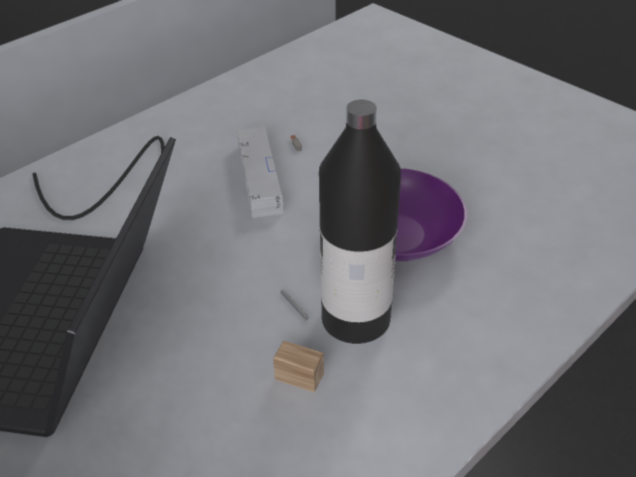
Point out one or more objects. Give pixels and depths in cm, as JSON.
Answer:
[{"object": "block", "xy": [298, 366], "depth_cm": 85.2}, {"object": "laptop", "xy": [51, 302], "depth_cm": 97.0}]

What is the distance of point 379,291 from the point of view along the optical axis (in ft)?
2.872

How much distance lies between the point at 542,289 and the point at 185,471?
508mm

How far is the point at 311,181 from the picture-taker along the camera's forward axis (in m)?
1.170

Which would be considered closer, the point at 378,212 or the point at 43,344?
the point at 378,212

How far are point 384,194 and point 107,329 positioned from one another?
409 millimetres

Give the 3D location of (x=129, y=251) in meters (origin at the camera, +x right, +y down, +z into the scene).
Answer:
(-0.225, 0.016, 0.900)

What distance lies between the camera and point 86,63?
1348 mm

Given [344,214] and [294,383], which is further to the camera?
[294,383]

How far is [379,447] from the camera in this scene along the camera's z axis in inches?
32.24

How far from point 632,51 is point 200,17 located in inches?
90.42

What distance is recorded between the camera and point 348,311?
0.890 meters

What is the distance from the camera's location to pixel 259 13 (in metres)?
1.586

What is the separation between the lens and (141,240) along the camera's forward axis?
39.28 inches

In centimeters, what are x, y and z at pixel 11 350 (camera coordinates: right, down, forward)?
(-37.1, 13.5, 91.3)

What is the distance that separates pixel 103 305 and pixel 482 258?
1.659ft

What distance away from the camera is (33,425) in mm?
833

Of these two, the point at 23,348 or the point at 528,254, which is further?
the point at 528,254
